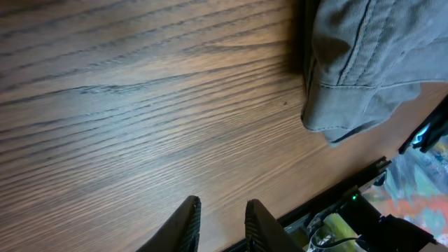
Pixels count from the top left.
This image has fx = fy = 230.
From the tips of the fingers, how far is it to the grey cloth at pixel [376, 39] in centimetres?
Looks like 11.4 cm.
